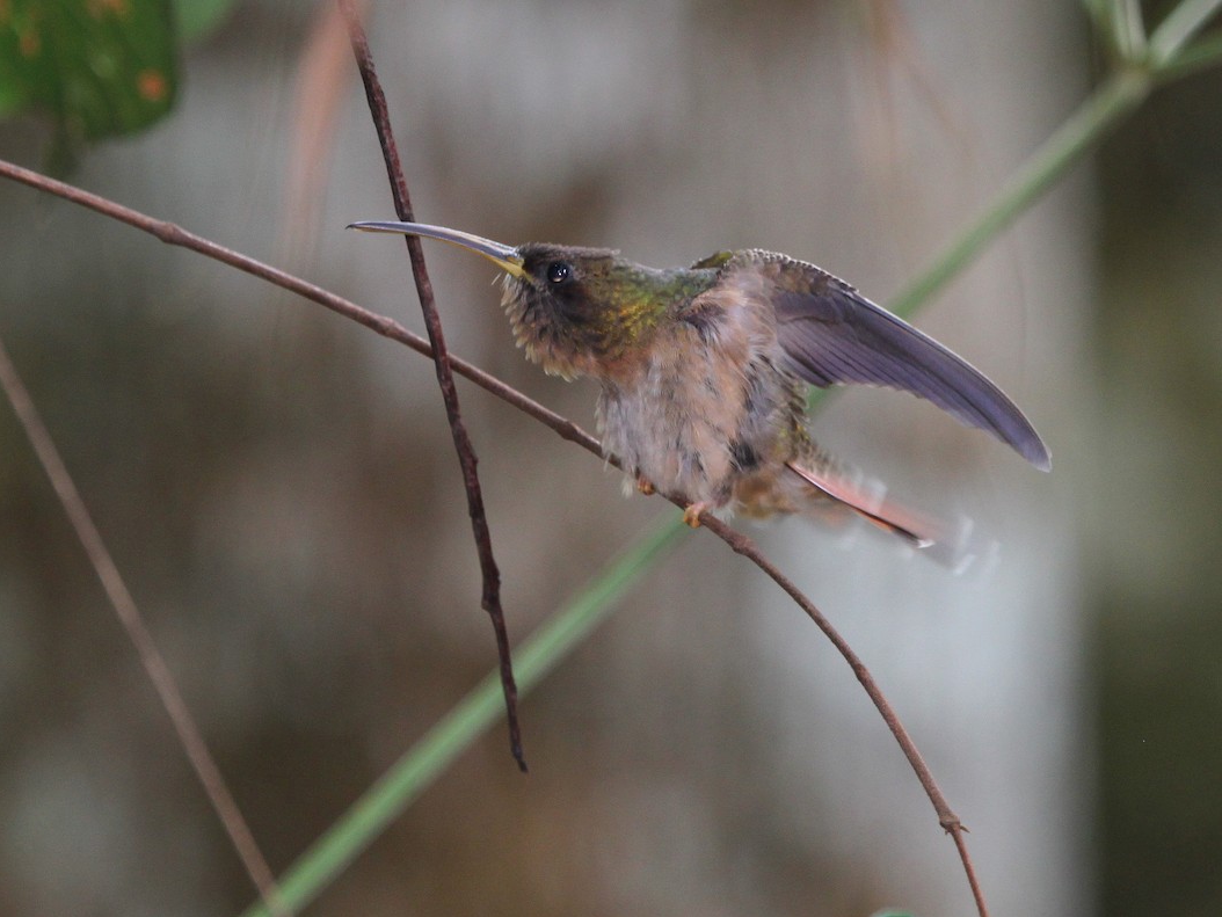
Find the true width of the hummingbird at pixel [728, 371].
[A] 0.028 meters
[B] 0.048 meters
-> B
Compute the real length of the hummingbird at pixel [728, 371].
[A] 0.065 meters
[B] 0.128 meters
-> B
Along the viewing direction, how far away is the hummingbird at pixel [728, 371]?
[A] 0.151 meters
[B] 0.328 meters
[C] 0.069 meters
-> B
